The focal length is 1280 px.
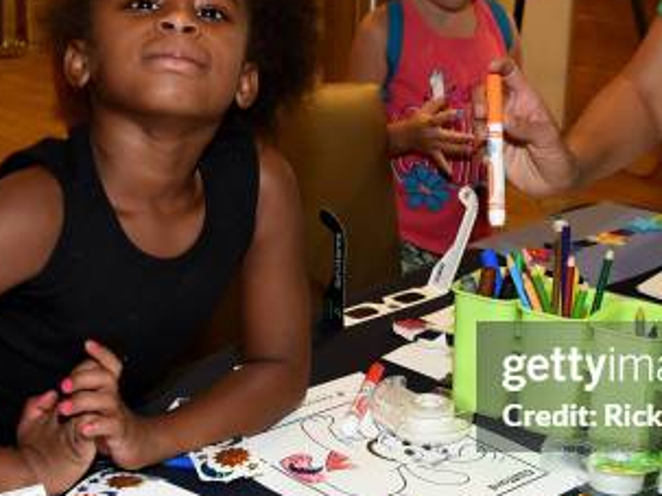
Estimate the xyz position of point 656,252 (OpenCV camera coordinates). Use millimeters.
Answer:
(423, 6, 1655)

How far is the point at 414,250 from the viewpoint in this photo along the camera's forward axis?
228cm

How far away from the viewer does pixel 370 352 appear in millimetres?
1351

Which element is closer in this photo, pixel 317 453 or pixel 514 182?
pixel 317 453

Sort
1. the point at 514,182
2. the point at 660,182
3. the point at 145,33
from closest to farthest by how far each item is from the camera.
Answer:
the point at 145,33 → the point at 514,182 → the point at 660,182

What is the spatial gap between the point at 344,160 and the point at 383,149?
0.08 m

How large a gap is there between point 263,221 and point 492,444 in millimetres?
391

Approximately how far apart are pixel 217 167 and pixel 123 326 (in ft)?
0.69

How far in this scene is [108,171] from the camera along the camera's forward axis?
50.6 inches

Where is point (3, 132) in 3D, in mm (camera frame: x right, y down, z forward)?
(-1222, -432, 4803)

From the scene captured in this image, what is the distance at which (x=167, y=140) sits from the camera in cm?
129

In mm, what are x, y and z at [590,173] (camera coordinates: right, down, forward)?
(308, -88, 1510)

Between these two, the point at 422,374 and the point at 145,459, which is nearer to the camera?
the point at 145,459

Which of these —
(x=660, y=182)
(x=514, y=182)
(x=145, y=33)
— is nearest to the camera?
(x=145, y=33)

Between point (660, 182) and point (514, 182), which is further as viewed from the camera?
point (660, 182)

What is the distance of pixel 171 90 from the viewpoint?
1208 millimetres

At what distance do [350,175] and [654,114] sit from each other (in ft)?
1.73

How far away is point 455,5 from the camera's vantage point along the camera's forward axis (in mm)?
2399

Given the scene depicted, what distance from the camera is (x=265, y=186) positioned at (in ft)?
4.60

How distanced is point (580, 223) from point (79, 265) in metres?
0.79

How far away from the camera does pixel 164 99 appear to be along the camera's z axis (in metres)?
1.21

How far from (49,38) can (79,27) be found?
9 cm

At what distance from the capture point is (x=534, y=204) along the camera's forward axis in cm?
411
